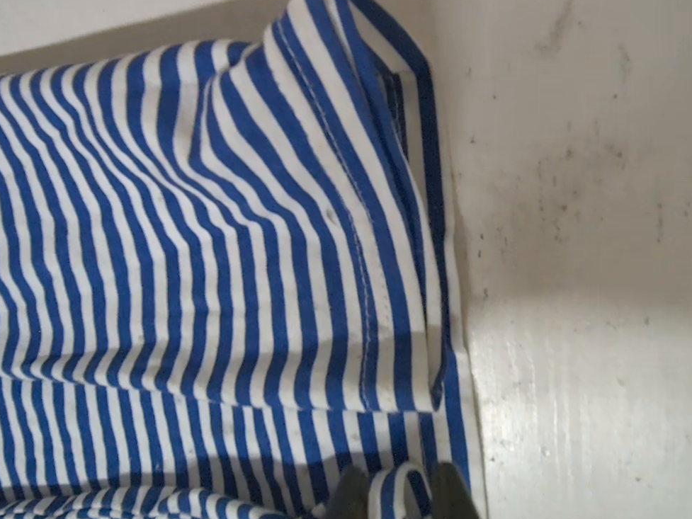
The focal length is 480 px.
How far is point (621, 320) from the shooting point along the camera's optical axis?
0.413 feet

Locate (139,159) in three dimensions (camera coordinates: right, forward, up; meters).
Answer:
(-0.061, 0.147, 0.029)

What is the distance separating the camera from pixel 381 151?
0.116 metres

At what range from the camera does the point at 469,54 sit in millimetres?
123

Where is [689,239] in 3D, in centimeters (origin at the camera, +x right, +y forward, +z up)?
(9.1, 11.7, 0.5)

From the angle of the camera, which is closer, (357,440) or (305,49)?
(305,49)

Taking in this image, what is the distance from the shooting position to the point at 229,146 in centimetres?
13.1

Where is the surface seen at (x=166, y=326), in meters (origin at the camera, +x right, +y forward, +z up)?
(-0.057, 0.163, -0.020)

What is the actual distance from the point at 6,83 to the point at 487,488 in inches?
7.51

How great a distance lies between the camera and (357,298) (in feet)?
0.463

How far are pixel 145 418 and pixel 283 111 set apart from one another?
4.46 inches

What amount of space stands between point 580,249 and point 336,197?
0.224 ft

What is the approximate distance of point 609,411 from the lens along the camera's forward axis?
0.433ft

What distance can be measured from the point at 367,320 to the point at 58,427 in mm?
125

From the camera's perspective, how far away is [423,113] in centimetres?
12.7

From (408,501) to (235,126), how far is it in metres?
0.109

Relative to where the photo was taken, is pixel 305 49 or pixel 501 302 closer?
pixel 305 49

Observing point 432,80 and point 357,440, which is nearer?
point 432,80

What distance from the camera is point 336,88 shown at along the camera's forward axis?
0.371 ft

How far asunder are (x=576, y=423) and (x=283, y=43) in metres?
0.127

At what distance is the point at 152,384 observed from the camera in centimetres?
16.4
